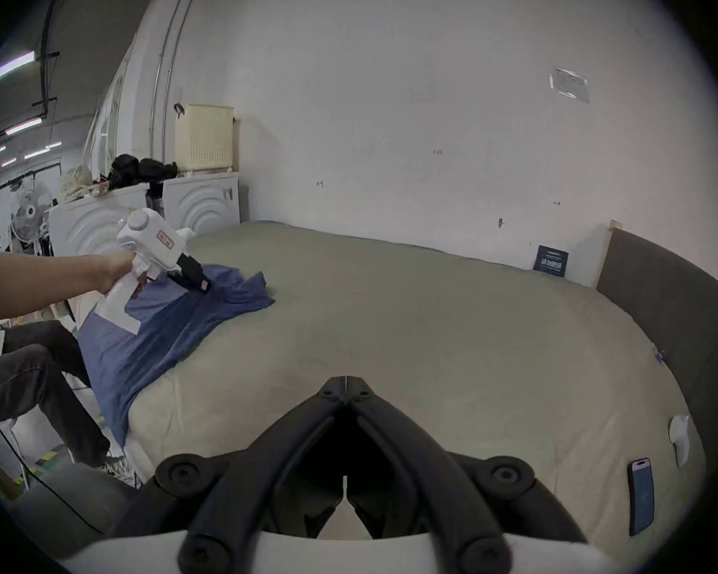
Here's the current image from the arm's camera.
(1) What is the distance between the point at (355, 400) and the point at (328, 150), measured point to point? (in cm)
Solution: 134cm.
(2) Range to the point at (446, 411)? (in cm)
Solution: 30cm.
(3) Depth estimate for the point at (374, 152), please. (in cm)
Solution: 106cm.
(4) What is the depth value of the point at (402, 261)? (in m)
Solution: 0.88m.
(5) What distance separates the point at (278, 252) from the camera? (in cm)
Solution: 87cm.
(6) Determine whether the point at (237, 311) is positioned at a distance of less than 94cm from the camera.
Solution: Yes.
